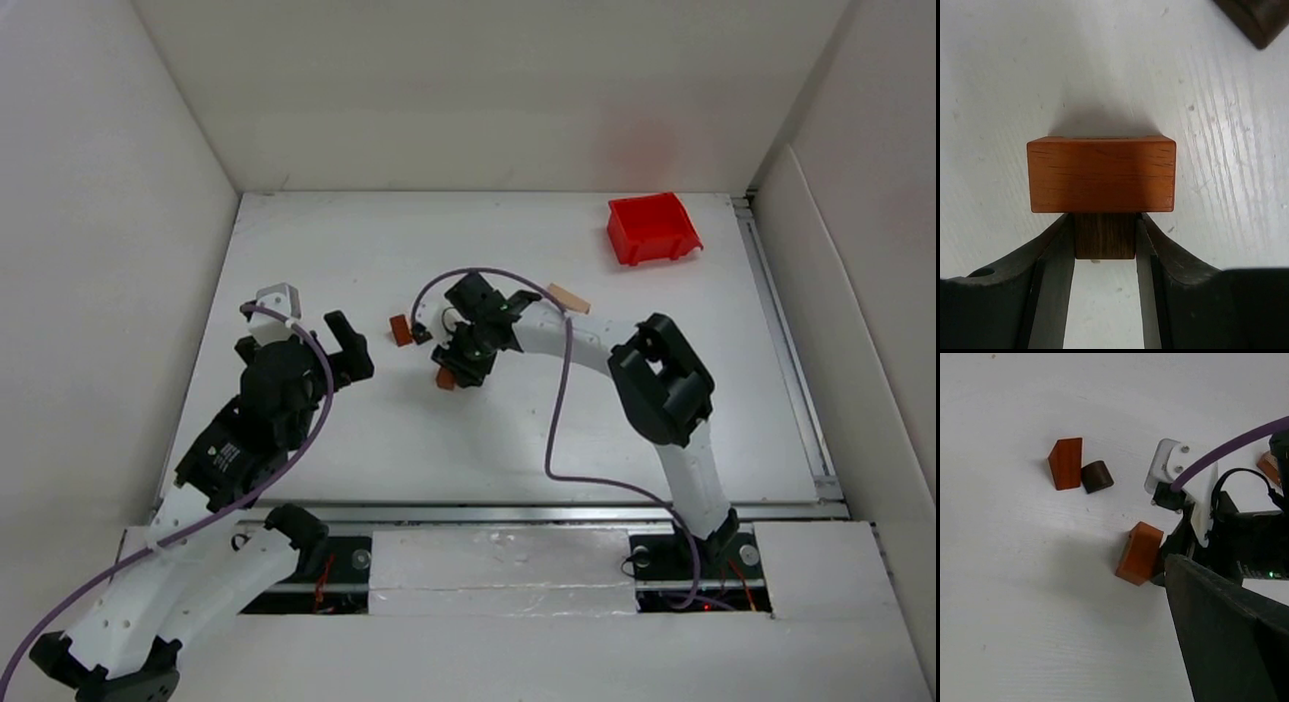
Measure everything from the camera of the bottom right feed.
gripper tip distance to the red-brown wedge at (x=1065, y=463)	27.5 cm
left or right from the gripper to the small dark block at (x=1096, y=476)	right
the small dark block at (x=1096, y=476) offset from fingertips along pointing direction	22.4 cm
